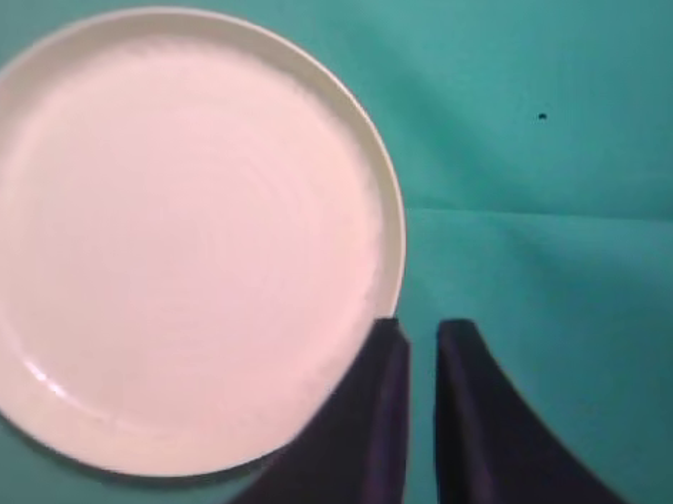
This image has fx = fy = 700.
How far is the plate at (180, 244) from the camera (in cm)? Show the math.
Physical span: about 19.8 cm
Edges: (185, 9), (185, 476)
Span in pixels = 476 - 9 = 467 px
Depth = focal length * physical span / span in pixels = 700 * 19.8 / 467 = 29.7 cm
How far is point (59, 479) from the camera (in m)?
0.30
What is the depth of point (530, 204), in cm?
32.5
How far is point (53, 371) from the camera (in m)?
0.30
